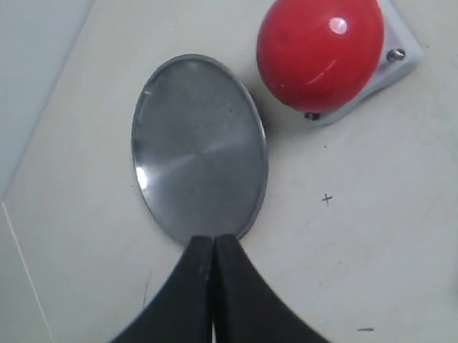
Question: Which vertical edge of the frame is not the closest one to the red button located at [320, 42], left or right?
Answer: left

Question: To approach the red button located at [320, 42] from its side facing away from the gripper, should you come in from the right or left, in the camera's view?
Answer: right

